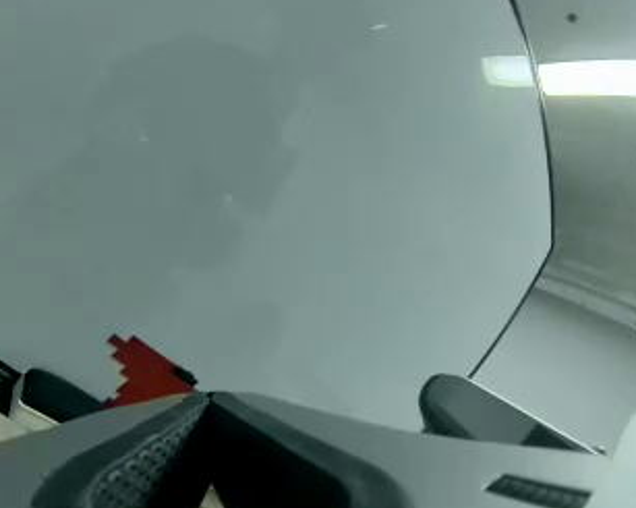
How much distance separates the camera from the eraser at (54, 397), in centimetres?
18.8
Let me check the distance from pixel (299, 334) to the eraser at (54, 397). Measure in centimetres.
25.0
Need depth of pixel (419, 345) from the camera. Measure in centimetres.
50.9
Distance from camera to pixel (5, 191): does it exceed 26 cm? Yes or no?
No
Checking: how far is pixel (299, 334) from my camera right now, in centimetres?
34.4
